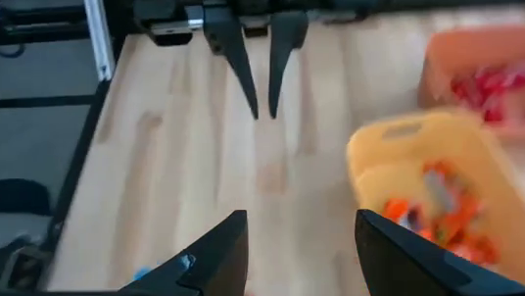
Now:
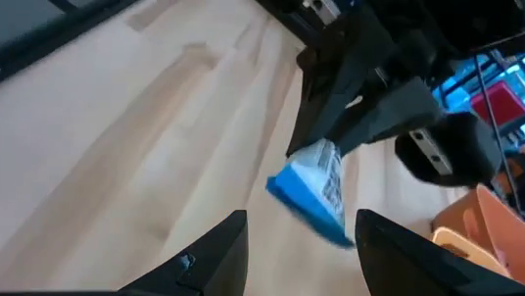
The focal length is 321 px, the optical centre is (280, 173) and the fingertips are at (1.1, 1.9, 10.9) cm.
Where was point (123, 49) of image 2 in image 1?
[104, 162]
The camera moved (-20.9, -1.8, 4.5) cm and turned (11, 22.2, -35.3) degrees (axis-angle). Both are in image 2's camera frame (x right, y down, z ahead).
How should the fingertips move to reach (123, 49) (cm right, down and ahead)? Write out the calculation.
In image 1: (104, 162)
Lens distortion: small
Without the rotation = (104, 162) rotated by (-11, -22.2, 35.3) degrees = (-59, 49)
Disparity in x = -59 - 123 = -182 px
Pixels from centre = -59 - 280 = -339 px
Depth = (focal length * move right - pixels from centre * move ahead) / disparity = (321 * (-20.9) - (-339) * 4.5) / (-182) = (-6708.9 - (-1525.5)) / (-182) = -5183.4 / (-182) = 28.5 cm
Right of the camera = (x - centre x) * depth / focal length = (123 - 280) * 28.5 / 321 = -13.9 cm
Down from the camera = (y - centre y) * depth / focal length = (49 - 173) * 28.5 / 321 = -11.0 cm
Offset = (right, down, depth) - fingertips = (-13.9, -11.0, 28.5) - (1.1, 1.9, 10.9) = (-15.0, -12.9, 17.6) cm
Between the fingers? no
